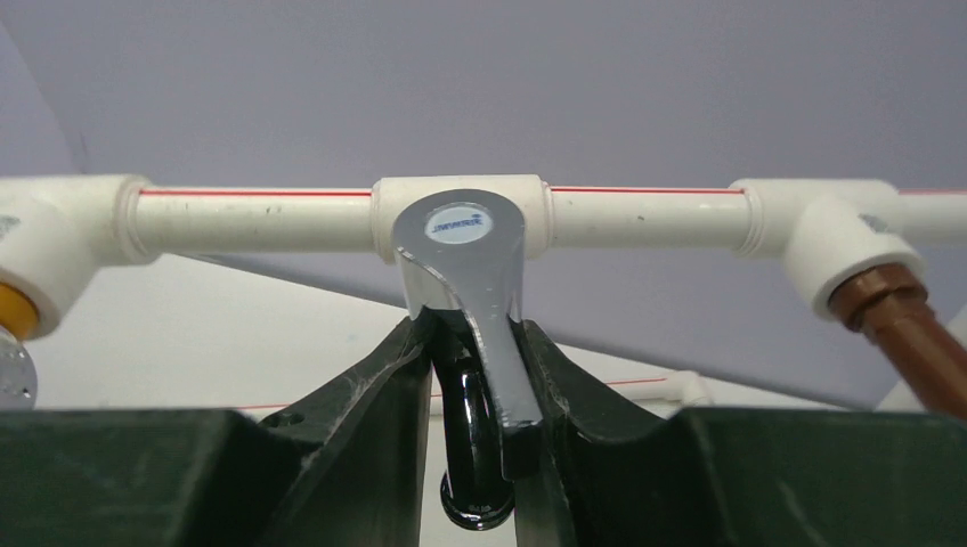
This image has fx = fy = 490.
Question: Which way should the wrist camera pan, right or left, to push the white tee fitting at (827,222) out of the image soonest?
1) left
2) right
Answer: 1)

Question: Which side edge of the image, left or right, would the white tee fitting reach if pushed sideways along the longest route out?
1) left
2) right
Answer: 1)

